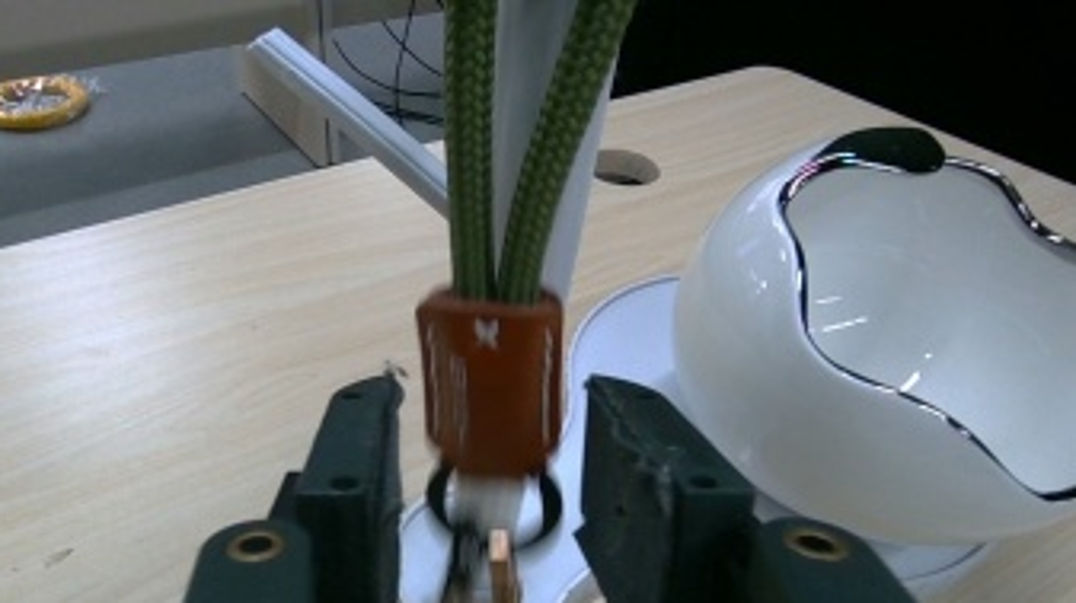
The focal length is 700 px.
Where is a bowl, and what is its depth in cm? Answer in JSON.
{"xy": [895, 314], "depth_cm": 26.5}
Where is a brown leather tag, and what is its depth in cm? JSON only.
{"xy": [490, 349], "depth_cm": 9.1}
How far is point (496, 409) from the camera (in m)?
0.09
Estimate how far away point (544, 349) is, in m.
0.09
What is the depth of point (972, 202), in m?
0.23
